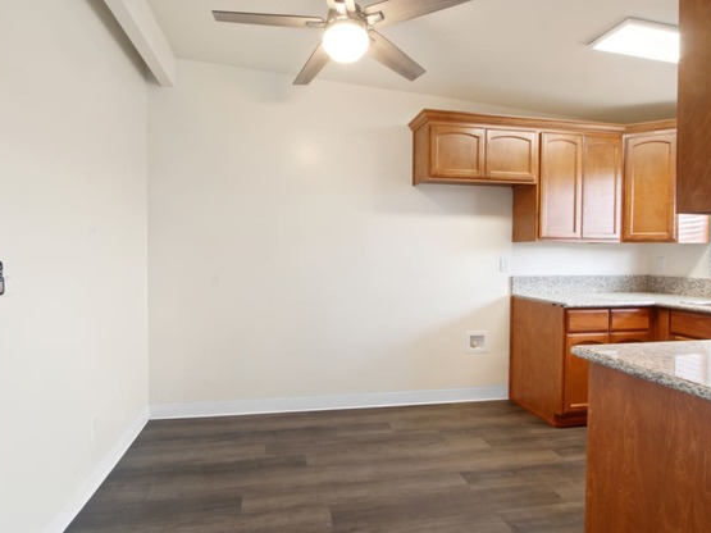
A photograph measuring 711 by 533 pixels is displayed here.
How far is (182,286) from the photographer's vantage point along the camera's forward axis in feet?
9.20

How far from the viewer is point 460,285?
3.26 m

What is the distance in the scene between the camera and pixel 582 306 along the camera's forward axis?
274 cm

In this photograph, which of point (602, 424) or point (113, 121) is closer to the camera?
point (602, 424)

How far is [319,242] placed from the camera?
119 inches

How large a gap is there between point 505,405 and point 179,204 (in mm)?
3156

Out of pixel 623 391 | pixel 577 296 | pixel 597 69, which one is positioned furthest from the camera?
pixel 577 296

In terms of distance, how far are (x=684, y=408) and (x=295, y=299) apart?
7.91ft

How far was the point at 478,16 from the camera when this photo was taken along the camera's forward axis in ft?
6.87

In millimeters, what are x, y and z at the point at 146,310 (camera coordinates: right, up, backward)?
(-1587, -337, -2733)

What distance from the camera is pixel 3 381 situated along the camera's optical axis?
1291mm

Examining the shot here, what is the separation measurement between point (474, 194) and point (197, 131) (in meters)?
2.34

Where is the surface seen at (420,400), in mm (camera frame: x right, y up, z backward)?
(562, -1162, -3196)

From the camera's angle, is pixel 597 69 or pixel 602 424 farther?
pixel 597 69

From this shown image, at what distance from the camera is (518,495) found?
199 centimetres

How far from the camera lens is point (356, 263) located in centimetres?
308

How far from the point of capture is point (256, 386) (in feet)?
9.62

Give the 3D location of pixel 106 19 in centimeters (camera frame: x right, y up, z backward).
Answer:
(-146, 144, -210)

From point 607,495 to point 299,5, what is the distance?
265 cm

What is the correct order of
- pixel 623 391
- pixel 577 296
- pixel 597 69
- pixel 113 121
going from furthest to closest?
pixel 577 296 → pixel 597 69 → pixel 113 121 → pixel 623 391

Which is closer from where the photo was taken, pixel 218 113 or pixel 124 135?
pixel 124 135

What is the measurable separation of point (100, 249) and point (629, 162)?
3915mm

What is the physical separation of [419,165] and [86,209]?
2318 mm
